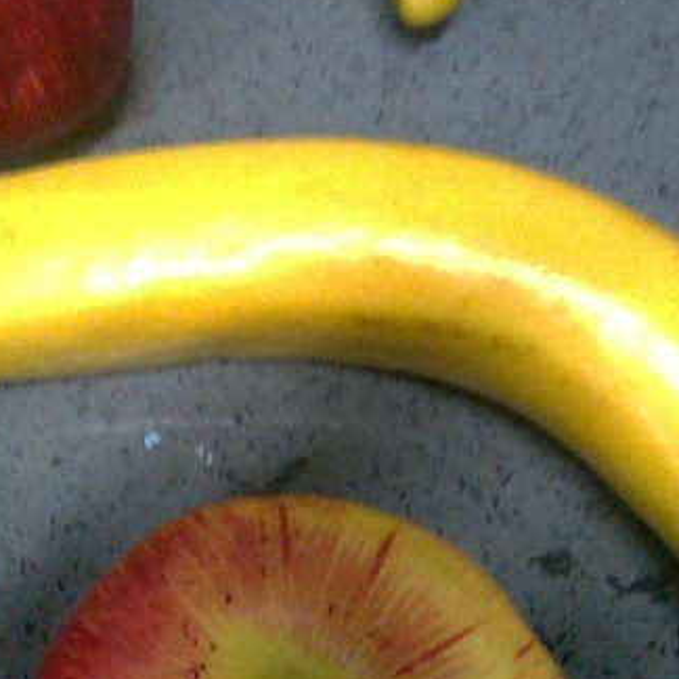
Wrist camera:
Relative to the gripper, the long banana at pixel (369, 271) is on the right.
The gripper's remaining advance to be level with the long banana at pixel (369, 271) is 5.0 centimeters.
